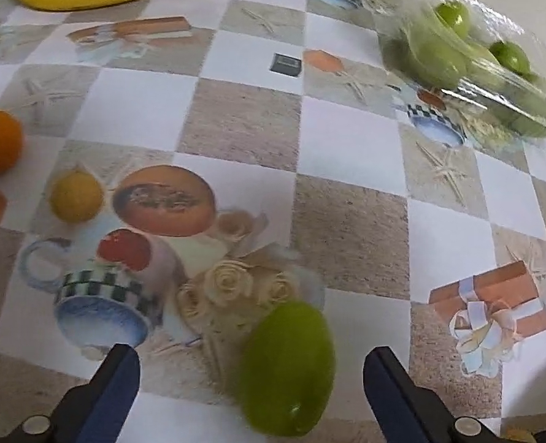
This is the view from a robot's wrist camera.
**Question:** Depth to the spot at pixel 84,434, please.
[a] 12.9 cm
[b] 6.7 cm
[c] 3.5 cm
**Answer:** [b]

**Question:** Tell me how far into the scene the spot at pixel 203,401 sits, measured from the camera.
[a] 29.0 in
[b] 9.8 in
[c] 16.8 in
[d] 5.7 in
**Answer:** [d]

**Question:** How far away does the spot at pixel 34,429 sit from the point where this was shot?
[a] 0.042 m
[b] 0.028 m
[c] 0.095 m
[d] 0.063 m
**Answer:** [d]

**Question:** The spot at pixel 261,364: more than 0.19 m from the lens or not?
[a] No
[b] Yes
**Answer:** [a]

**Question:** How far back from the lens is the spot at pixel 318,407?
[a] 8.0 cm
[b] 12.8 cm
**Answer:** [b]

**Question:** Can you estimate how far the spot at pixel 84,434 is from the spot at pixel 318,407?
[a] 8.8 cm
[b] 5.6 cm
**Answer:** [a]

